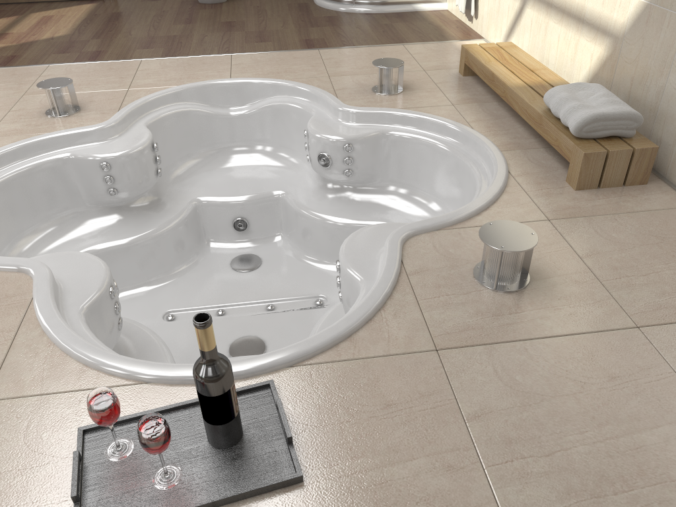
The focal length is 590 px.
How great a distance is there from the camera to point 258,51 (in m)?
3.39

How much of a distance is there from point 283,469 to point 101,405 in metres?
0.35

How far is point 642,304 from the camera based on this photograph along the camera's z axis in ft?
4.87

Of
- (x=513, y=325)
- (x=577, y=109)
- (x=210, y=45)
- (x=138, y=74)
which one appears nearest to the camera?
(x=513, y=325)

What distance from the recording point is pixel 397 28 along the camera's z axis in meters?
3.75

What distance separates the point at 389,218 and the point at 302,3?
2.53 m

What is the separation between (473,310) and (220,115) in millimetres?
1926

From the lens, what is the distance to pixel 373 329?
1423mm

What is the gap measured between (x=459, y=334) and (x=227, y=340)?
119 centimetres

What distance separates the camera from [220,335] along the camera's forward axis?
7.72ft

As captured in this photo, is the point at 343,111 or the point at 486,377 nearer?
the point at 486,377

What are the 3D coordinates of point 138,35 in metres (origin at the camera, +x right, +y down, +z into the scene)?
(-1.27, -1.38, 3.71)

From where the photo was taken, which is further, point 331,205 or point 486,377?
point 331,205

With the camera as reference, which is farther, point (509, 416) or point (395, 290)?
point (395, 290)

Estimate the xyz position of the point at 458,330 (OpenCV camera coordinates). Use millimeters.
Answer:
(291, 186, 1415)

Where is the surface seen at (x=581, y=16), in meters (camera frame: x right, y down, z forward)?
(1.02, -0.99, 2.45)

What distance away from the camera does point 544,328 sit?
1.42m

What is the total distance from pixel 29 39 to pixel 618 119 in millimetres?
3481

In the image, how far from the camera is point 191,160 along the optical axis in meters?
2.96

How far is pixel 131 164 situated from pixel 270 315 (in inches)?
33.6

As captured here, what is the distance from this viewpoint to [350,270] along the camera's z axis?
1.71 metres

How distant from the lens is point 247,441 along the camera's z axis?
1.15 meters

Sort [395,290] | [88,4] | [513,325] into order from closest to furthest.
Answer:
[513,325] → [395,290] → [88,4]
